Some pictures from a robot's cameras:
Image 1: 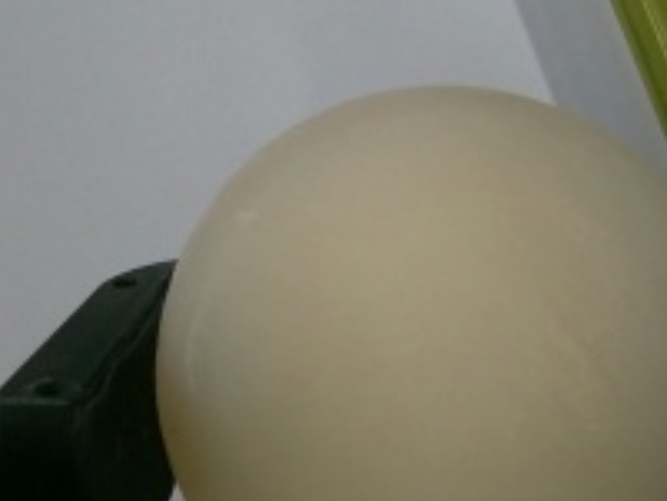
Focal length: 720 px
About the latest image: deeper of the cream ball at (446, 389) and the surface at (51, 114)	the surface at (51, 114)
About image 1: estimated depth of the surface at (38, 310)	19.6 centimetres
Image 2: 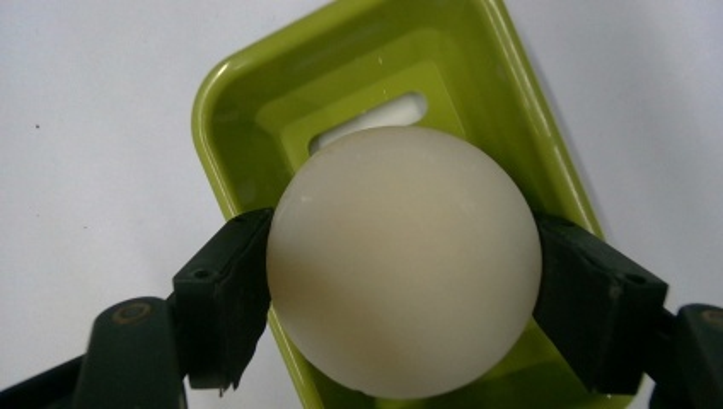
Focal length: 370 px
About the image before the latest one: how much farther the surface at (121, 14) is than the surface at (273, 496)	13.5 centimetres
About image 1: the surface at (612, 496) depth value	7.0 centimetres
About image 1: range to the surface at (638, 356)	7.0 centimetres
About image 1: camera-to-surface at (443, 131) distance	7.3 centimetres
